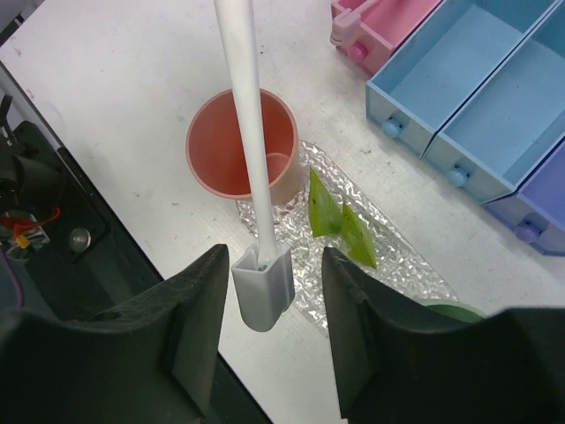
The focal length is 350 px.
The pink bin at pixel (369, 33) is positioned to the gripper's right.
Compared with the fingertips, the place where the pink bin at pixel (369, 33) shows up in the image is higher.
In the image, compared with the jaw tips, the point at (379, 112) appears higher.
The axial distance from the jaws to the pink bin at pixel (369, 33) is 23.7 centimetres.
